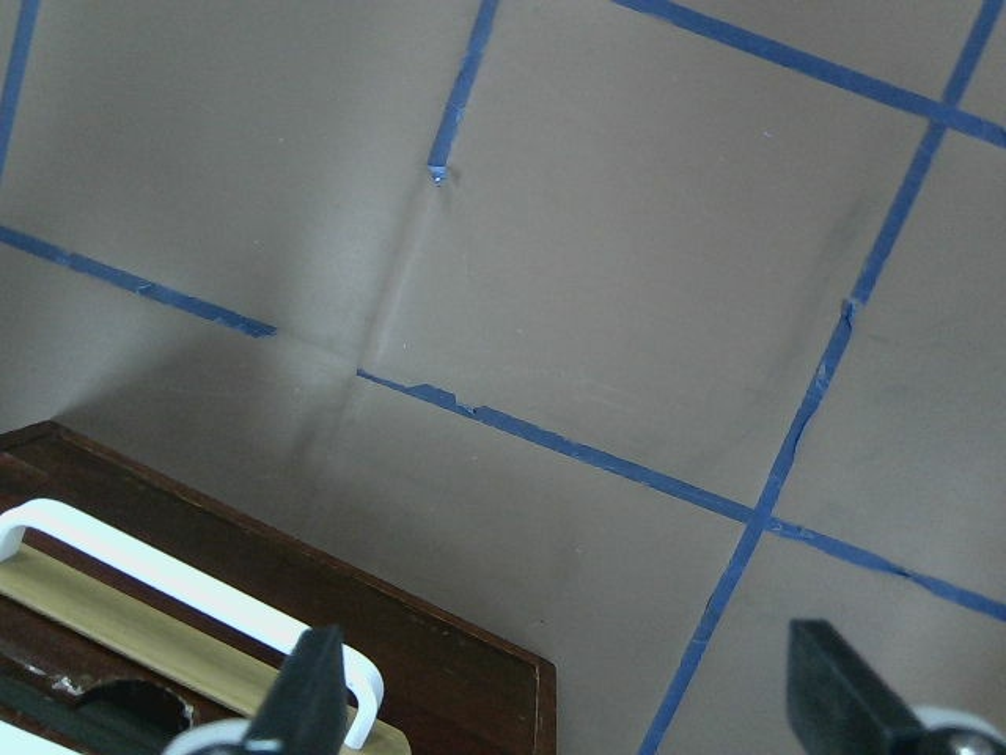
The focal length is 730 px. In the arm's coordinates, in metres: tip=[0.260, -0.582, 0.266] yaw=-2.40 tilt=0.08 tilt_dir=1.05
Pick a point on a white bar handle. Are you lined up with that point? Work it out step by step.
White bar handle: pixel (117, 549)
Where the gripper would land: (562, 424)
Gap right in the picture ~ -0.171 m
Gap up in the picture ~ -0.018 m
Picture right, in the arm's axes = (cos(yaw), sin(yaw)) = (cos(-2.40), sin(-2.40)) = (-0.737, -0.675)
Picture up, in the arm's axes = (-sin(yaw), cos(yaw)) = (0.675, -0.737)
Move = gap right * picture right + gap up * picture up = -0.171 * (-0.737, -0.675) + (-0.018) * (0.675, -0.737) = (0.114, 0.129) m
Goal = tip + move = (0.260, -0.582) + (0.114, 0.129) = (0.374, -0.453) m
Distance to move = sqrt(0.114**2 + 0.129**2) = 0.172 m
Lined up (within 0.02 m)? 0.172 >= 0.02, so no
